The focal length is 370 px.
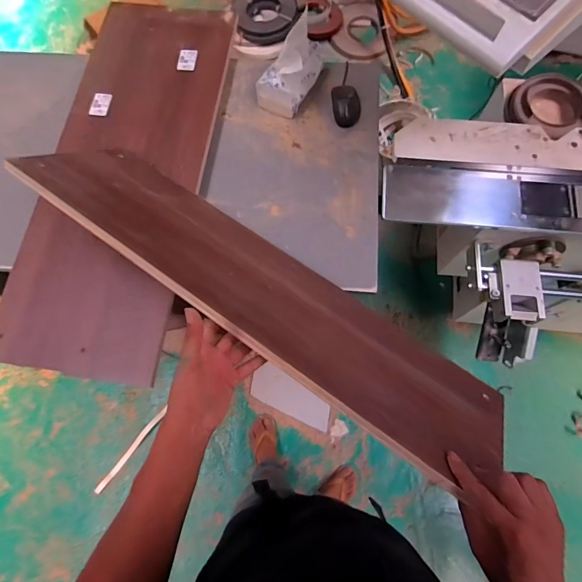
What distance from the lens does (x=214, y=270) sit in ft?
1.889

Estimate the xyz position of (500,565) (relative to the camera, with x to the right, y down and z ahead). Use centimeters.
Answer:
(22.9, 30.1, 39.1)

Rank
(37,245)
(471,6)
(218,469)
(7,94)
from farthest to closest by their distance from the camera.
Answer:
(218,469), (7,94), (37,245), (471,6)

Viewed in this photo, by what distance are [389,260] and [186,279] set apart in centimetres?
125.9

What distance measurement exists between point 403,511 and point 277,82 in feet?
4.885

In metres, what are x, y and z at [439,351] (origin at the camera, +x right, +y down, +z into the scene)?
(0.638, 0.266, 1.587)

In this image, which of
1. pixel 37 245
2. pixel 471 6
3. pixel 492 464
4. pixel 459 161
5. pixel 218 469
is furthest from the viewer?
pixel 218 469

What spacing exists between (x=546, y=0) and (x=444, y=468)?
62.5cm

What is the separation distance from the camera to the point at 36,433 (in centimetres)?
151.9

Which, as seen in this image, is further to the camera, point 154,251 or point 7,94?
point 7,94

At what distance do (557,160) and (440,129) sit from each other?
0.794 ft

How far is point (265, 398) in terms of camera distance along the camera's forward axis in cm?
155.0

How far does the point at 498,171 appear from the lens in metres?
0.826

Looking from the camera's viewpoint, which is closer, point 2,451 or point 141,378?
point 141,378

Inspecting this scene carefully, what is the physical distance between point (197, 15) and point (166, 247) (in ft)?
2.285

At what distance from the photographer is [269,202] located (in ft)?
2.715

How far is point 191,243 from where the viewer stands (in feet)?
2.038

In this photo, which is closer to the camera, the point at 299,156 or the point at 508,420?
the point at 299,156

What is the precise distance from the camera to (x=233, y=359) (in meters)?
0.535

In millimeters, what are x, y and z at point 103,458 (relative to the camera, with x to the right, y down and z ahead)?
(-818, 732, 1543)

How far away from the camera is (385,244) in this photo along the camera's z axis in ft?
5.384

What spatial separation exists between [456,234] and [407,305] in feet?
2.111

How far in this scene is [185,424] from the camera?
0.432 m
